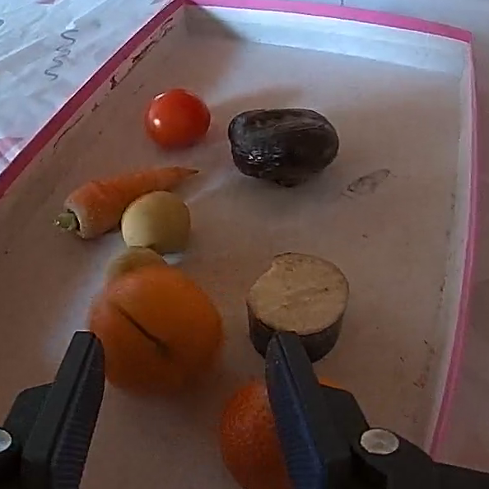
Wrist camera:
Ignoring the half of the frame that the pale round fruit at pixel (156, 222) is in, which half remains to look at, left or right? Answer: Right.
Viewing this photo on a small screen that starts at the top and scrolls down, which of the carrot or the tomato at pixel (177, 118) comes into view last? Answer: The carrot.
With two side-by-side cameras at this spot, which would have the smaller pixel offset between views: the tomato at pixel (177, 118) or the blurred orange at pixel (156, 329)? Answer: The tomato.
To widen the gap between the carrot and the dark fruit at pixel (282, 146) by nudging only the dark fruit at pixel (282, 146), which side of the dark fruit at pixel (282, 146) do you touch, left or right, in the camera's view? Answer: Left.
